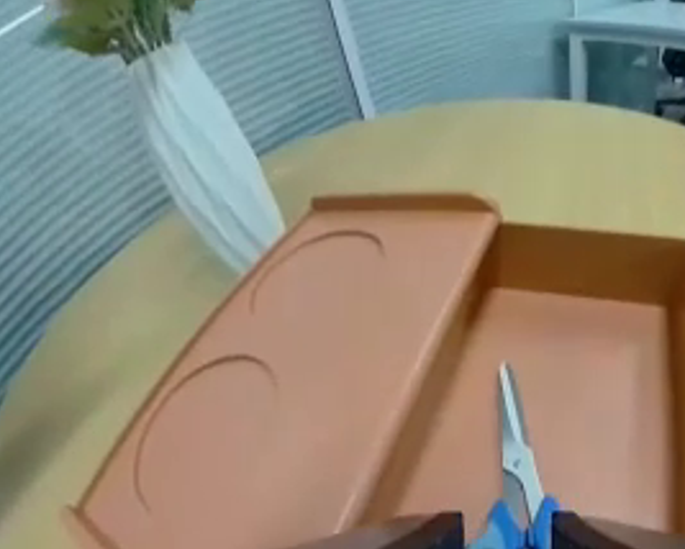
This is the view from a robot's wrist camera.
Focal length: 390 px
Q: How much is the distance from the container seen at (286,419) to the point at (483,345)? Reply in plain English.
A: Approximately 12.8 cm.
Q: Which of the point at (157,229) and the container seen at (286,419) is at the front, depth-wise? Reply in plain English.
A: The container seen at (286,419), it seems.
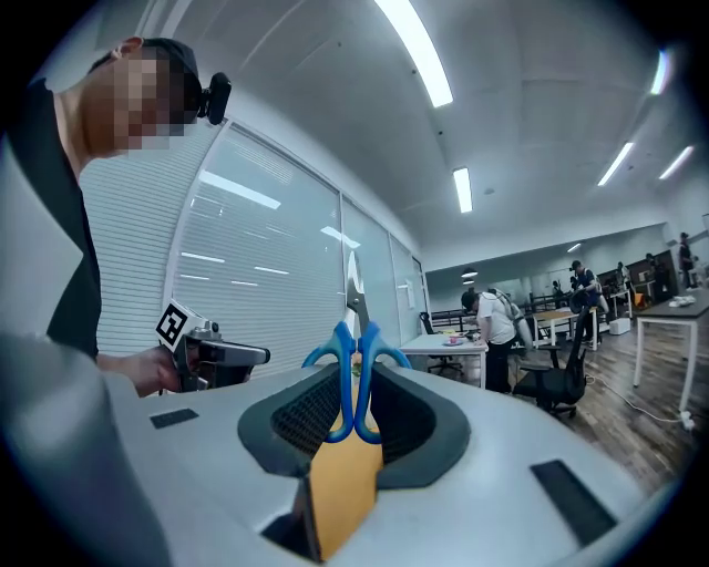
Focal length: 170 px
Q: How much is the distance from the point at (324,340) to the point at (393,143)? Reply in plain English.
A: Approximately 279.9 cm.
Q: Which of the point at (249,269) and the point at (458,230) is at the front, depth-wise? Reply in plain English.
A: The point at (249,269), it seems.
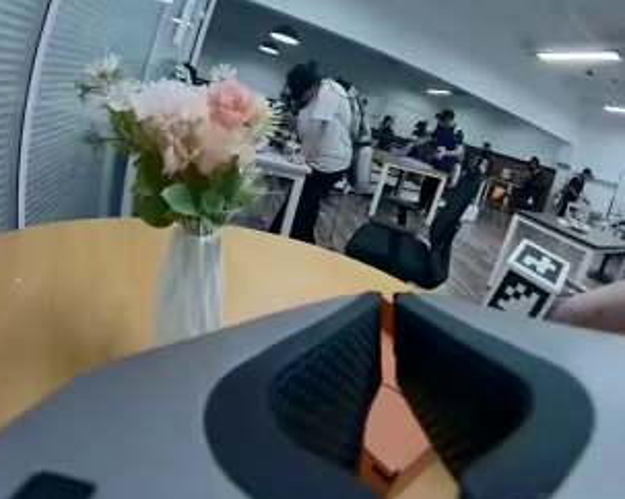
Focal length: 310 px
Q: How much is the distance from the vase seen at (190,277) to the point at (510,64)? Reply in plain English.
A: Approximately 611.6 cm.
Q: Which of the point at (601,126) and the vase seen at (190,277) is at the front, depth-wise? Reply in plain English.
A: The vase seen at (190,277), it seems.
